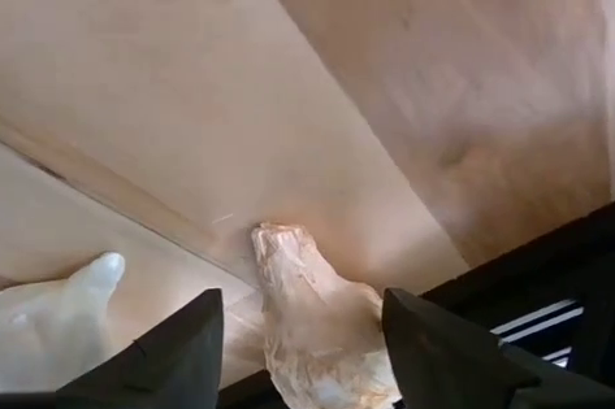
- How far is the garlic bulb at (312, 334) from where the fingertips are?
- 0.7 cm.
